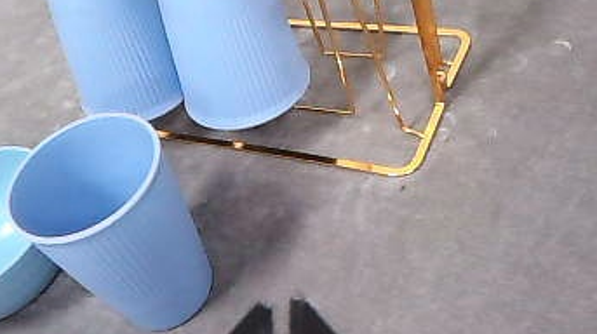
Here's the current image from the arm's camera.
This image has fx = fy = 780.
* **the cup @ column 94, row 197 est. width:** 2.7 inches.
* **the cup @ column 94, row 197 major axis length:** 4.8 inches.
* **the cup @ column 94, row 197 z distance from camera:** 16.8 inches.
